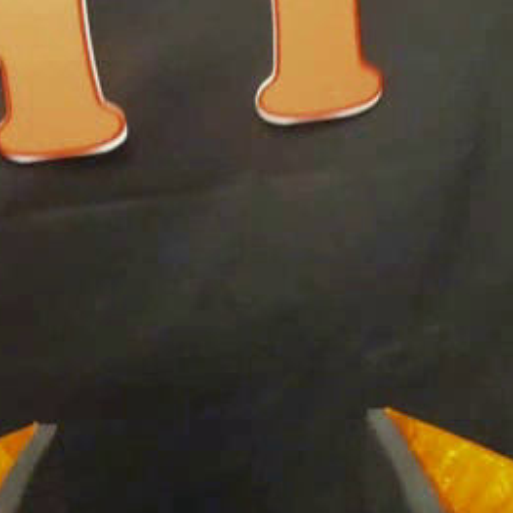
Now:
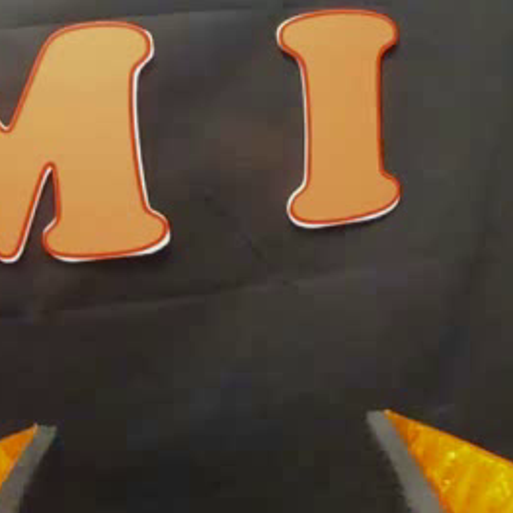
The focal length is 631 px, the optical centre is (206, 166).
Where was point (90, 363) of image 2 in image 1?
[51, 271]
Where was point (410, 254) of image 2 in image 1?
[396, 155]
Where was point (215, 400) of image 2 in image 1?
[183, 311]
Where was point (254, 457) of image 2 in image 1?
[228, 373]
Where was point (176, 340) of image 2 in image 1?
[139, 246]
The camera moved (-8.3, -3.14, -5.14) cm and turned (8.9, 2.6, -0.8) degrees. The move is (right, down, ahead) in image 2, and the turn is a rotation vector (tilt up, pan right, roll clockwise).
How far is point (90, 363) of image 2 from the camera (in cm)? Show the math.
Match in image 1: (51, 271)
Lens distortion: too large to triangulate
Depth ≈ 79.4 cm
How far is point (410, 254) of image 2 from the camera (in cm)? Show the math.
Match in image 1: (396, 155)
Lens distortion: too large to triangulate
Depth ≈ 89.2 cm
